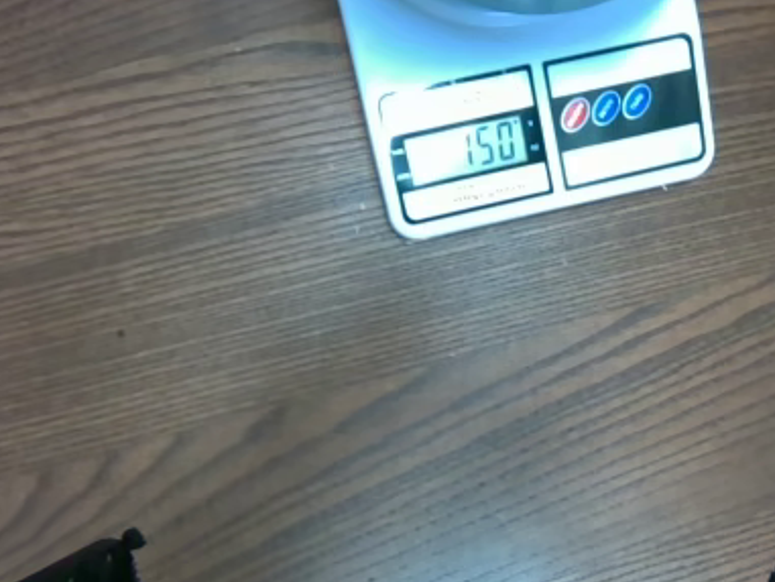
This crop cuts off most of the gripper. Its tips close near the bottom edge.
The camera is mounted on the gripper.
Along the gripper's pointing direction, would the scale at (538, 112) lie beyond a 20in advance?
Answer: Nope
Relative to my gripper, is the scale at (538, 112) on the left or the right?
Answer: right
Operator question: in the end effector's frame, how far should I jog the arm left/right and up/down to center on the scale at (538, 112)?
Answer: Right: 1.3in, up: 1.4in
